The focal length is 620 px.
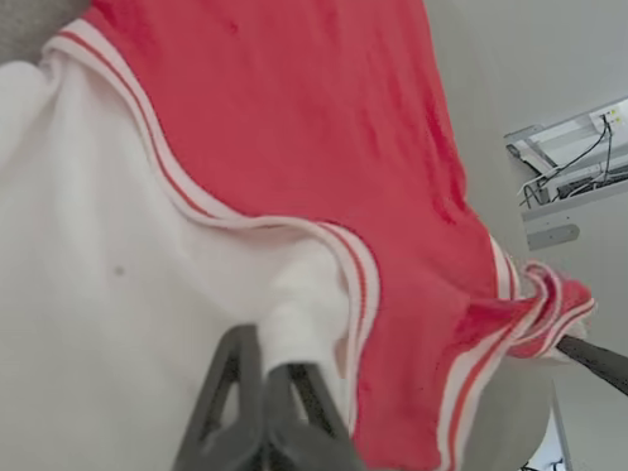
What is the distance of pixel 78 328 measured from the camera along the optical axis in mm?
155

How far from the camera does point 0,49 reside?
6.90 inches

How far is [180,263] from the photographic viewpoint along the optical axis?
16.8 centimetres

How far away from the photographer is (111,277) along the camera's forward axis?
162mm

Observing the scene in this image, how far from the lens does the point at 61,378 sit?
0.151 m

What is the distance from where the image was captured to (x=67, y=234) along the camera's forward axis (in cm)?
15.9

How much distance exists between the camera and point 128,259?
16.5cm

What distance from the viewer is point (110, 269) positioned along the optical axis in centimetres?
16.2
